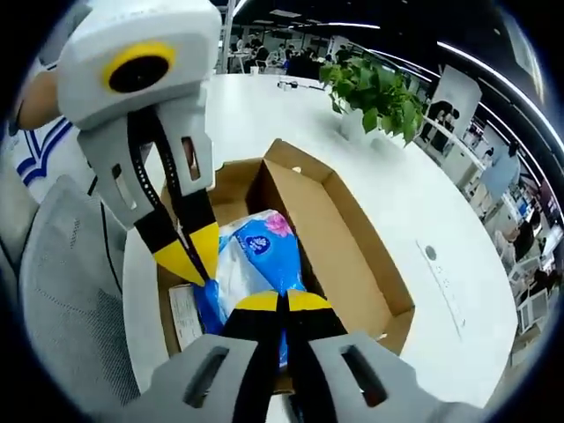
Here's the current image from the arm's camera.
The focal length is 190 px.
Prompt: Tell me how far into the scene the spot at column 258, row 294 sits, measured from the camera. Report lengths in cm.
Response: approx. 9.7 cm

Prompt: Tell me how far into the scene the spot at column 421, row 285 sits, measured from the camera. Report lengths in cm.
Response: approx. 26.7 cm

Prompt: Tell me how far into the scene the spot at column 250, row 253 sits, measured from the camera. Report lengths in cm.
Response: approx. 13.9 cm

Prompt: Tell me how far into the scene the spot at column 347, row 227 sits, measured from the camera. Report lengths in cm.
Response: approx. 31.2 cm

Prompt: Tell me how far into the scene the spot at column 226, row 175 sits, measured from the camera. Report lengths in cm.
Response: approx. 27.7 cm

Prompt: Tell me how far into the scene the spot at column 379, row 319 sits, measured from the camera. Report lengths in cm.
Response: approx. 18.7 cm

